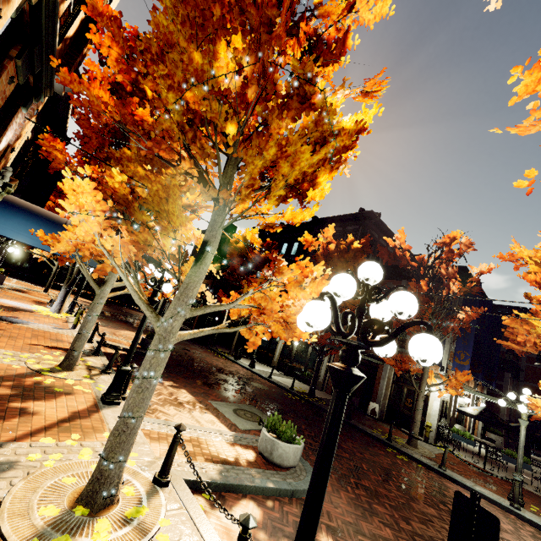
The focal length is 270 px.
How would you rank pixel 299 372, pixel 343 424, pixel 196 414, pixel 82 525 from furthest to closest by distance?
pixel 299 372 → pixel 343 424 → pixel 196 414 → pixel 82 525

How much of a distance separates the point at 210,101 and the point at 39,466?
5665mm

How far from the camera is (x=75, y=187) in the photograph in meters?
3.31

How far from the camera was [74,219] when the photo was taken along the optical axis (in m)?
3.48

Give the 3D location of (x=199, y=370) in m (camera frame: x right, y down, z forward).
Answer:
(-3.61, 5.07, 13.69)

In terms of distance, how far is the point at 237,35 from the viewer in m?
3.39

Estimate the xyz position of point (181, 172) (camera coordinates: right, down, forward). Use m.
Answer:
(-1.50, -1.66, 4.55)

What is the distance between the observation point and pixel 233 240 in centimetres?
2352

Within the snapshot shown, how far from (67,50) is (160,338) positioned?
8.02 m

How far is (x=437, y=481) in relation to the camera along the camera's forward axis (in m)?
8.98

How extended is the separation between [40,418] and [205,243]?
4.50 metres

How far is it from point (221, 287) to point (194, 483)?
29.7 meters

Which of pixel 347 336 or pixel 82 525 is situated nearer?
pixel 347 336

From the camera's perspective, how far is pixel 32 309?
14281 mm

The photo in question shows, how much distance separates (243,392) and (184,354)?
6160 mm

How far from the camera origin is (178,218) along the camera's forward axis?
5156 mm

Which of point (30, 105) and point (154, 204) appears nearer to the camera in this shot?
point (154, 204)

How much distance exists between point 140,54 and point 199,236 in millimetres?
2988

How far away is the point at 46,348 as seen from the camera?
895 cm

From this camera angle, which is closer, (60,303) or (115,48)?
(115,48)

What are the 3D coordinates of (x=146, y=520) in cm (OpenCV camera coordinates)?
(-158, 319, 345)

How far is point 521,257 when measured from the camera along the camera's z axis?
11.3 m

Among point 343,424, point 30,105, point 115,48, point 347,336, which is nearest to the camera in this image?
point 347,336
